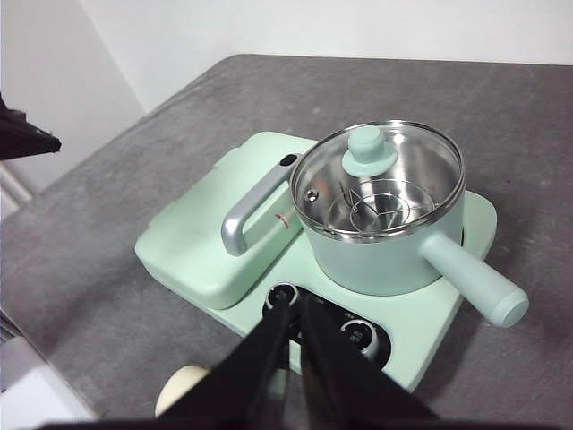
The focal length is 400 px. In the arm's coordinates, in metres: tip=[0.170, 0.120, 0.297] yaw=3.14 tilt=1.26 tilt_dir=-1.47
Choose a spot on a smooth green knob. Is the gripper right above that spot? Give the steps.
Smooth green knob: pixel (367, 148)
Where the gripper would land: below the image
Gap right in the image ≈ 0.038 m
Gap up in the image ≈ 0.215 m
Image right, in the arm's axes = (cos(yaw), sin(yaw)) = (cos(3.14), sin(3.14)) = (-1.000, 0.002)
Image up, in the arm's axes = (-sin(yaw), cos(yaw)) = (-0.002, -1.000)
Move = gap right * image right + gap up * image up = 0.038 * (-1.000, 0.002) + 0.215 * (-0.002, -1.000) = (-0.038, -0.215) m
New position = tip + move = (0.170, 0.120) + (-0.038, -0.215) = (0.132, -0.095) m
Distance to move = sqrt((-0.038)^2 + (-0.215)^2) = 0.218 m
Lined up (within 0.02 m)? 0.218 >= 0.02, so no
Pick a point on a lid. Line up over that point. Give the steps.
Lid: pixel (378, 179)
Where the gripper would land: below the image
Gap right in the image ≈ 0.042 m
Gap up in the image ≈ 0.221 m
Image right, in the arm's axes = (cos(yaw), sin(yaw)) = (cos(3.14), sin(3.14)) = (-1.000, 0.002)
Image up, in the arm's axes = (-sin(yaw), cos(yaw)) = (-0.002, -1.000)
Move = gap right * image right + gap up * image up = 0.042 * (-1.000, 0.002) + 0.221 * (-0.002, -1.000) = (-0.042, -0.221) m
New position = tip + move = (0.170, 0.120) + (-0.042, -0.221) = (0.128, -0.101) m
Distance to move = sqrt((-0.042)^2 + (-0.221)^2) = 0.225 m
Lined up already (within 0.02 m)? 0.225 >= 0.02, so no
